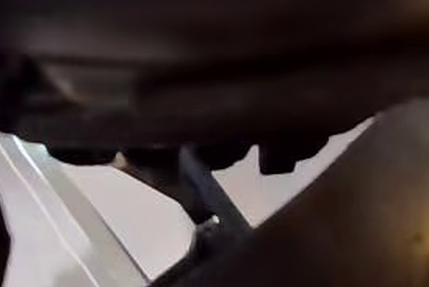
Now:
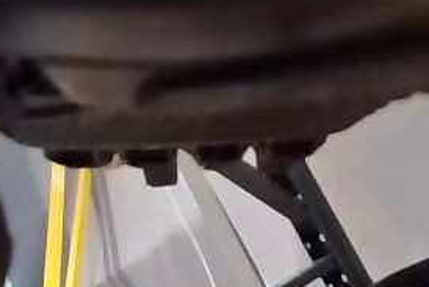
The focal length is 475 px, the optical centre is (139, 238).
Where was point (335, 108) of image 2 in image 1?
on the gripper
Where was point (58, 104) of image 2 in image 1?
on the gripper
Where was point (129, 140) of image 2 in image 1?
on the gripper
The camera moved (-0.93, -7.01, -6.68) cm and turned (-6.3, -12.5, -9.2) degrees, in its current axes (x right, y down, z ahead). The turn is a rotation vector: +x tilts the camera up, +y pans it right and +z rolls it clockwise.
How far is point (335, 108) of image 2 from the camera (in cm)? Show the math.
Match in image 1: it moves with the camera, so can't triangulate
Depth by eye ~ 6.5 cm
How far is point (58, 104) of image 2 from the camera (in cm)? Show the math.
Match in image 1: it moves with the camera, so can't triangulate
Depth by eye ~ 6.1 cm
